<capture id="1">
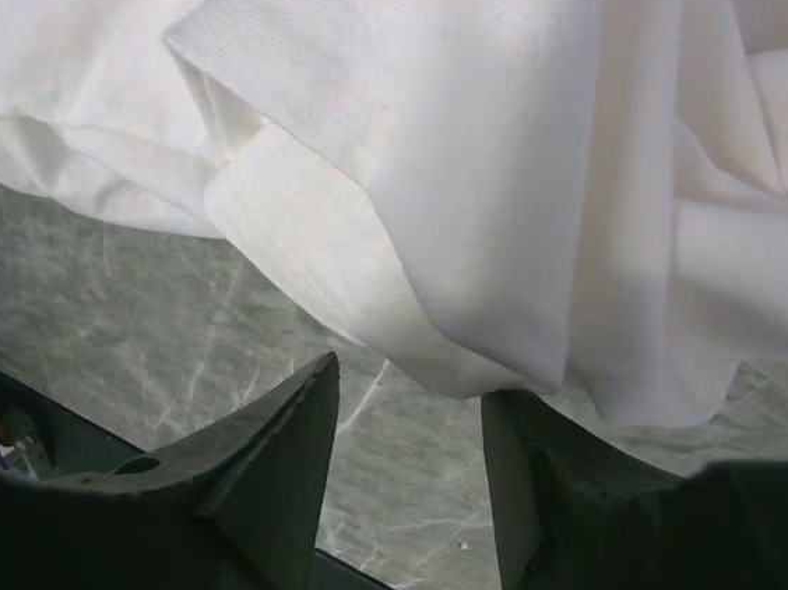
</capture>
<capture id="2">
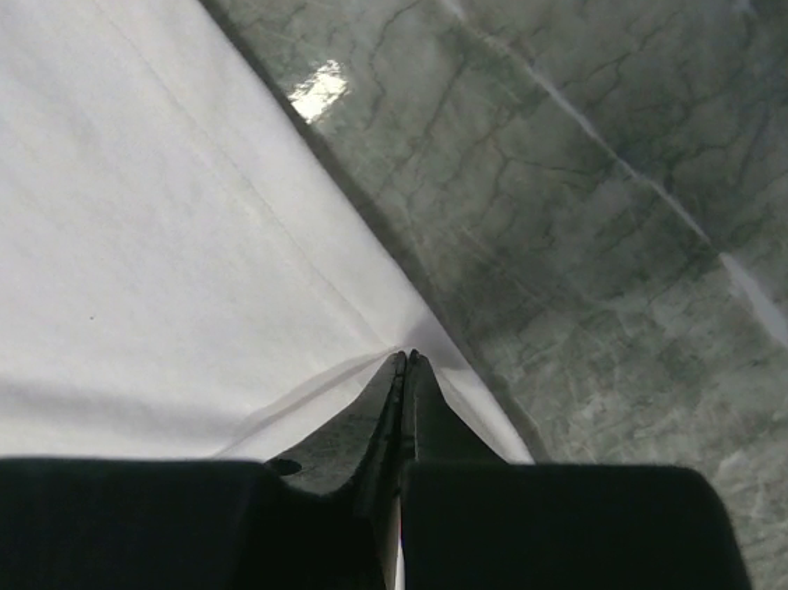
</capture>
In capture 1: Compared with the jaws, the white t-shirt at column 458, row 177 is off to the right.
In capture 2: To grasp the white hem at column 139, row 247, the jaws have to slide left.
